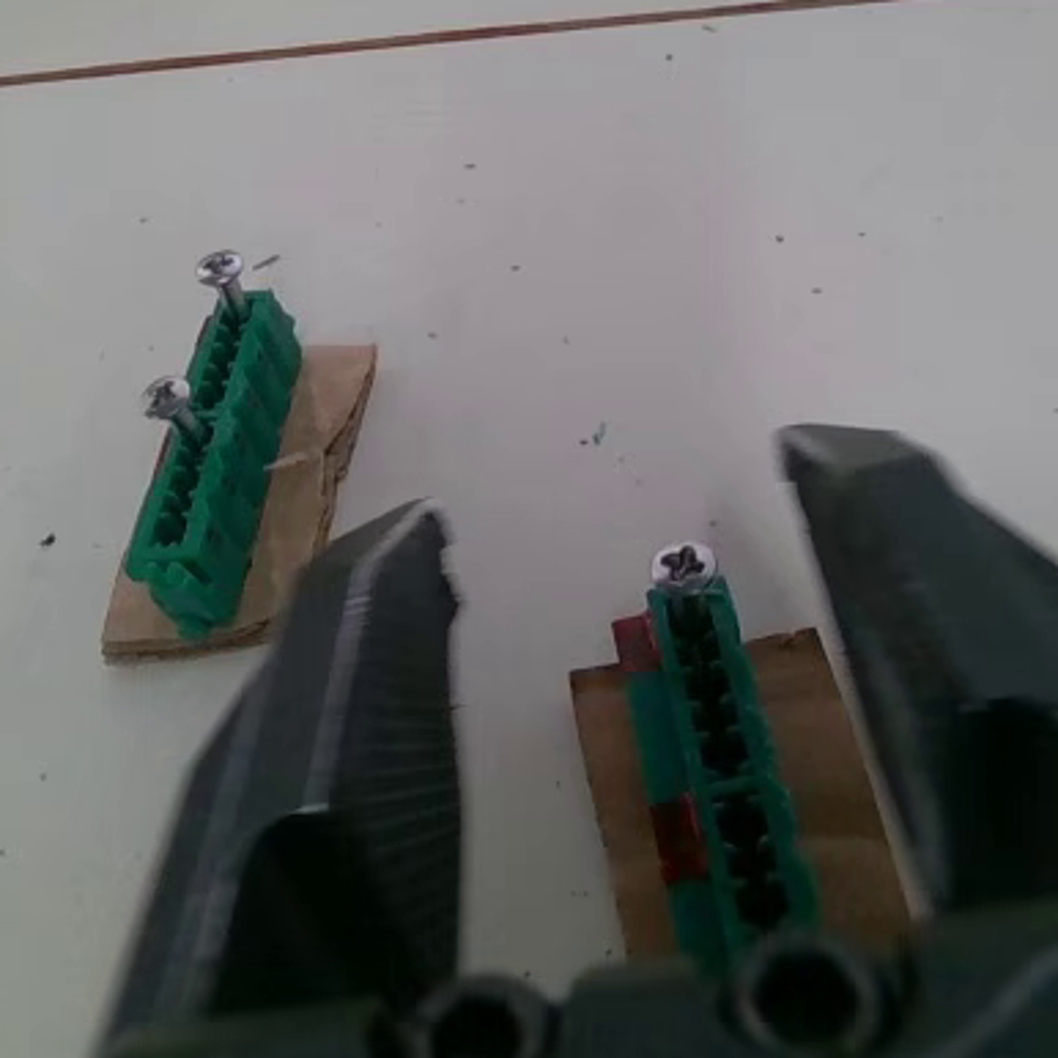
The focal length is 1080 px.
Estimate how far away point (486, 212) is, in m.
0.167
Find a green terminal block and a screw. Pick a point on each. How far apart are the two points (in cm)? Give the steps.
Green terminal block: at (195, 527), depth ≈ 12.5 cm
Screw: at (220, 272), depth ≈ 13.9 cm
Offset in the image plane ≈ 3.2 cm
Depth offset = 13.9 - 12.5 = 1.4 cm
Distance = sqrt(offset in the image plane^2 + depth offset^2) = sqrt(3.2^2 + 1.4^2) = 3.5 cm
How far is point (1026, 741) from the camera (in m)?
0.065
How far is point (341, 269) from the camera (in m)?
0.167
